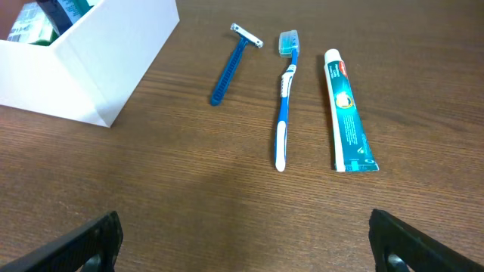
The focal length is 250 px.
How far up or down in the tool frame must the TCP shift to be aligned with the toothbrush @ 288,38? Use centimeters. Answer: 5.5 centimeters up
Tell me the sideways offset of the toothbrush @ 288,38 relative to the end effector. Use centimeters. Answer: 5.8 centimeters right
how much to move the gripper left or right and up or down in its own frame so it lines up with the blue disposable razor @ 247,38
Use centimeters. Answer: 0.8 centimeters right / 5.5 centimeters up
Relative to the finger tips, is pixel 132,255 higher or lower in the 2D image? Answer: lower
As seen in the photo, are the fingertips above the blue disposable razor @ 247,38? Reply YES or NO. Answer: NO
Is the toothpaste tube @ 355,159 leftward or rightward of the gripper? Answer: right
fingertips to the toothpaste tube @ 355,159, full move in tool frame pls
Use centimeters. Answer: 9.9 centimeters right / 3.5 centimeters down / 11.0 centimeters forward
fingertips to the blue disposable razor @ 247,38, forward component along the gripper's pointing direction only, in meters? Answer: approximately 0.248 meters
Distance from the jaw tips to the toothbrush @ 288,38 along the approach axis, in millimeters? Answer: approximately 251 millimeters
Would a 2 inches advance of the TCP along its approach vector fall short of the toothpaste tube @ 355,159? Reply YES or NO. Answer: YES
